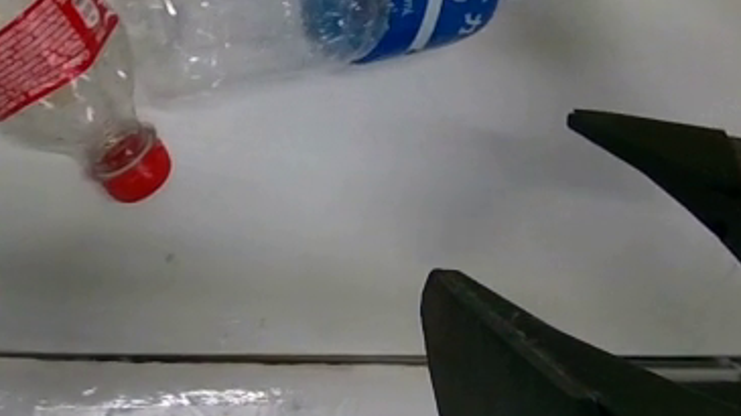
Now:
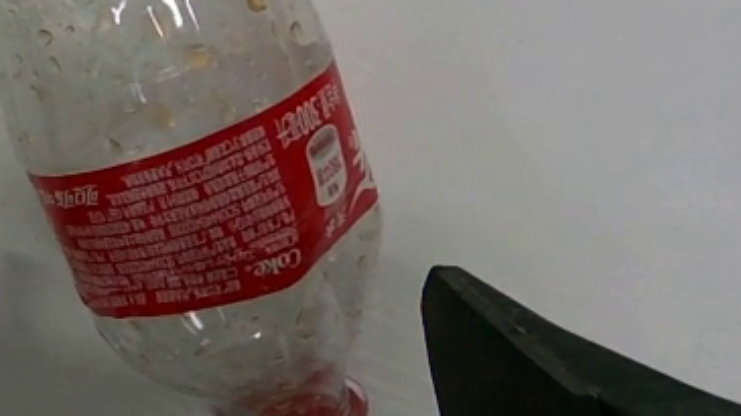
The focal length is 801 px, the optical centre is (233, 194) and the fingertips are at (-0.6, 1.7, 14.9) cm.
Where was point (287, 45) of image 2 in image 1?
out of view
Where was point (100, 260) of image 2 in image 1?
out of view
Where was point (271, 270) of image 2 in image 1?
[77, 63]
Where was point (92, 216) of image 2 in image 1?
out of view
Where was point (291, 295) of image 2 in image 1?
[90, 74]
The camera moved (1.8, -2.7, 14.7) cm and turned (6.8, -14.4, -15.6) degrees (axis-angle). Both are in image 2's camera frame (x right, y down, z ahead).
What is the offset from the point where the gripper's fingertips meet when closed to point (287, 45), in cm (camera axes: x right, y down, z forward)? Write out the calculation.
Match in image 1: out of view, so can't triangulate
Depth by eye ~ 13.3 cm
Right of the camera = (x - centre x) * depth / focal length = (287 - 233) * 13.3 / 801 = 0.9 cm
Down from the camera = (y - centre y) * depth / focal length = (45 - 194) * 13.3 / 801 = -2.5 cm
Offset = (right, down, depth) - fingertips = (0.9, -2.5, 13.3) - (-0.6, 1.7, 14.9) = (1.5, -4.2, -1.6) cm
Between the fingers? no
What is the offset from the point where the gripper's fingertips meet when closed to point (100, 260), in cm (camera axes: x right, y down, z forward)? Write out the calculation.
Match in image 1: out of view, so can't triangulate
Depth by eye ~ 13.5 cm
Right of the camera = (x - centre x) * depth / focal length = (100 - 233) * 13.5 / 801 = -2.2 cm
Down from the camera = (y - centre y) * depth / focal length = (260 - 194) * 13.5 / 801 = 1.1 cm
Offset = (right, down, depth) - fingertips = (-2.2, 1.1, 13.5) - (-0.6, 1.7, 14.9) = (-1.6, -0.6, -1.4) cm
Between the fingers? maybe
